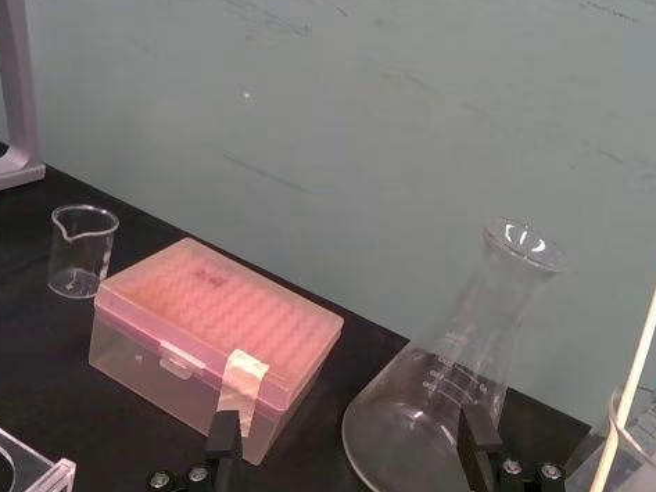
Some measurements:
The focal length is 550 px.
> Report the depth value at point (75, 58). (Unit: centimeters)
73.7
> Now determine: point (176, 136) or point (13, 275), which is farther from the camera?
point (176, 136)
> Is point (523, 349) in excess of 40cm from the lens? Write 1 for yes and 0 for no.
1
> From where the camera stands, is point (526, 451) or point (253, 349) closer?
point (253, 349)
